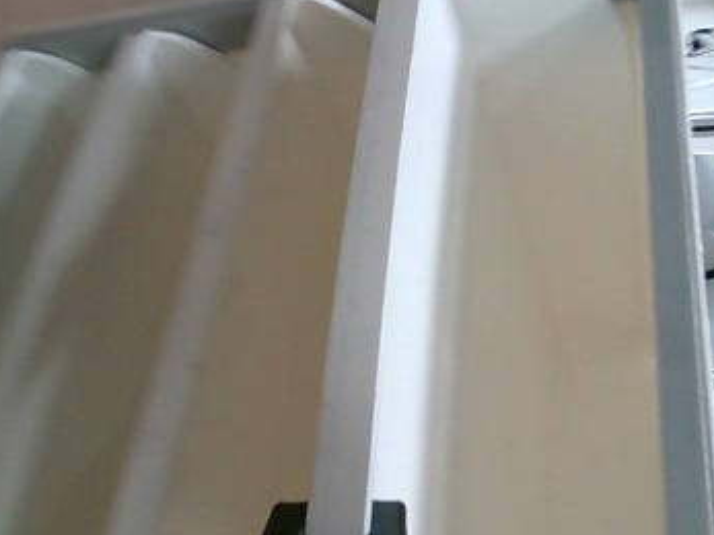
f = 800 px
Of point (145, 470) and point (1, 474), the lower depth value goes to point (145, 470).
The camera's distance to point (62, 282) comes out to 0.272 meters.
From point (406, 408) to point (634, 416) it is 0.057 meters.
The estimated depth of point (406, 408) from the camera is 0.203 meters.
Between point (375, 439) and point (634, 416), the object deeper in the scene is point (634, 416).
The camera sees point (665, 363) at a depth of 0.189 meters.
